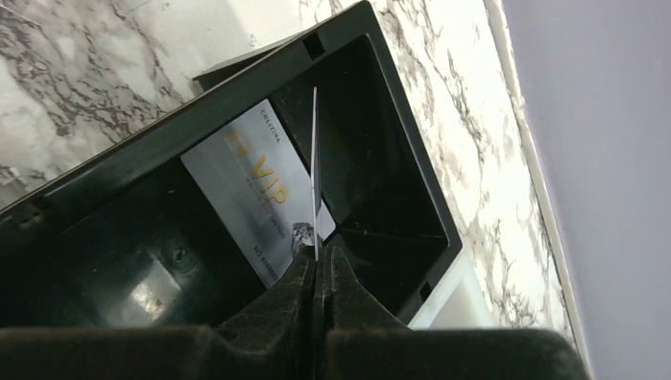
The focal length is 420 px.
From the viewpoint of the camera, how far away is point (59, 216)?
89 millimetres

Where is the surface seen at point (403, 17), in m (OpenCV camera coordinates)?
(0.047, -0.118, 0.286)

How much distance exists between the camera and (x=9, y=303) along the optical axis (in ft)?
0.469

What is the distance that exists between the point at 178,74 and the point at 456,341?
18.3cm

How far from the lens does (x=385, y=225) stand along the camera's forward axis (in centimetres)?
21.2

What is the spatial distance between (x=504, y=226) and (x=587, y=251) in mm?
173

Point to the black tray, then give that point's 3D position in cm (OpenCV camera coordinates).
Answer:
[382, 141], at (2.0, -2.1, 17.9)

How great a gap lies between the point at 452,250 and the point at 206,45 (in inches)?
5.83

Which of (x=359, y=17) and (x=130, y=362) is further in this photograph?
(x=359, y=17)

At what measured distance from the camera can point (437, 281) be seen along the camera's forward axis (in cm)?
18.6

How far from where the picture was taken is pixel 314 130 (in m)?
0.199

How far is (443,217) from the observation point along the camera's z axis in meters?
0.189

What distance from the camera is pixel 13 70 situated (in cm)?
14.6

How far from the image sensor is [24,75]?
148mm

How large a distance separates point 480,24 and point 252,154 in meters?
0.252

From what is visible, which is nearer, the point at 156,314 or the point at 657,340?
the point at 156,314

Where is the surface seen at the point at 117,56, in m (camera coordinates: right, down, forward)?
(-0.087, -0.054, 0.168)

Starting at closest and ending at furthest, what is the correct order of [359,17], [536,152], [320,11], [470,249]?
[359,17], [320,11], [470,249], [536,152]
